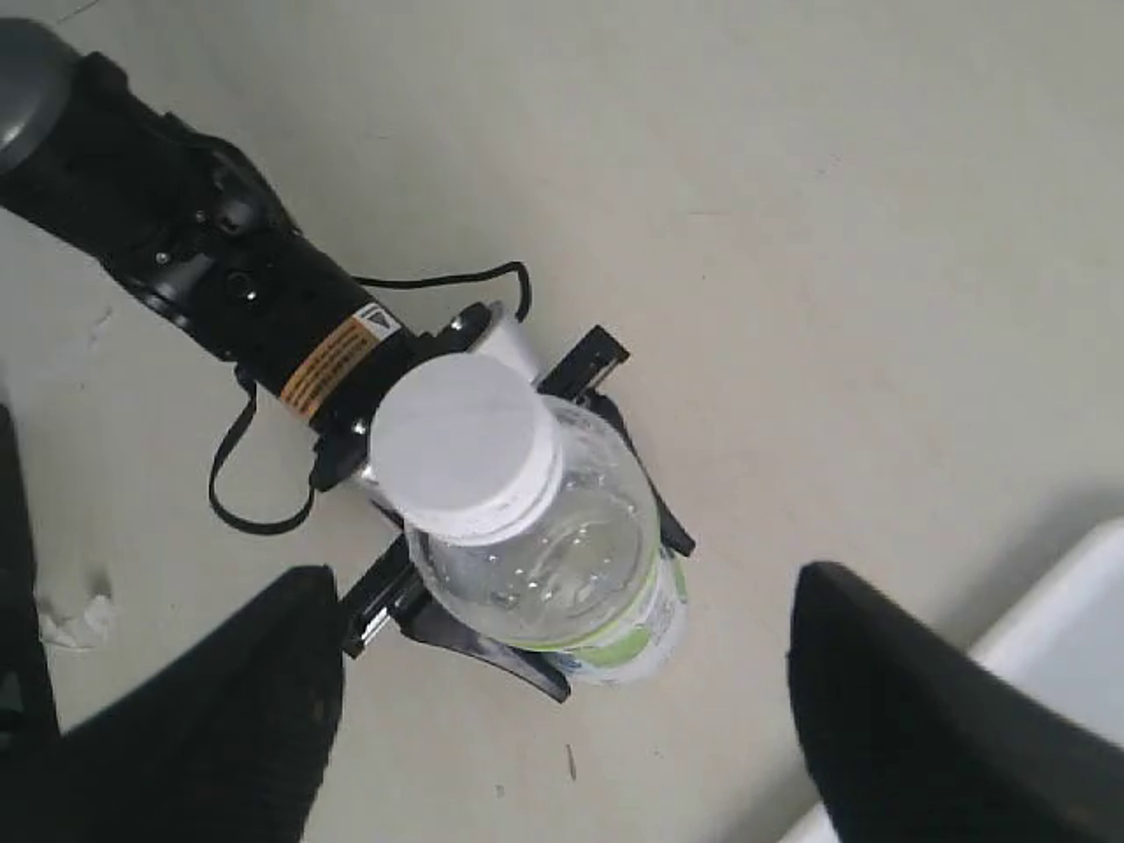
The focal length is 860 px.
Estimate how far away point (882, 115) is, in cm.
47.5
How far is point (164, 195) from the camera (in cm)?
31.5
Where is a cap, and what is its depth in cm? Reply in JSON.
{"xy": [466, 441], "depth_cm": 18.2}
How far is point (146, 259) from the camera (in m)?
0.33
